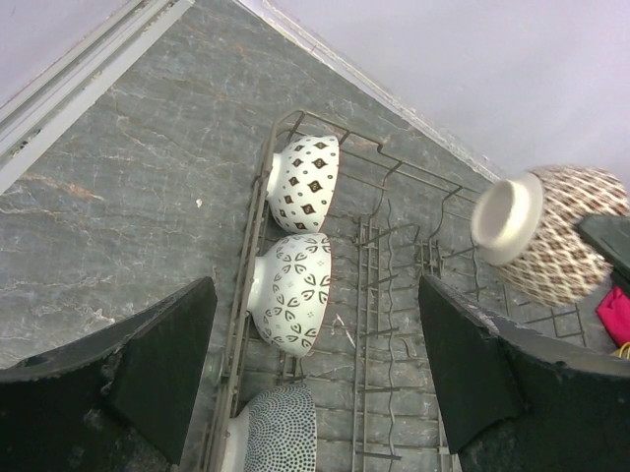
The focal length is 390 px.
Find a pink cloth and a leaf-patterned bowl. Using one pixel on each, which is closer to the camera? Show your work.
Pink cloth: pixel (613, 310), depth ≈ 68.9 cm
Leaf-patterned bowl: pixel (287, 300), depth ≈ 30.6 cm
Compare the depths: 30.6 < 68.9
Closer: leaf-patterned bowl
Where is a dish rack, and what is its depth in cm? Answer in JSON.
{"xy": [361, 387], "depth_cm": 42.6}
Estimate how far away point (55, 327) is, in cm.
32.1
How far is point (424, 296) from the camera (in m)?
0.138
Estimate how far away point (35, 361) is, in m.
0.074
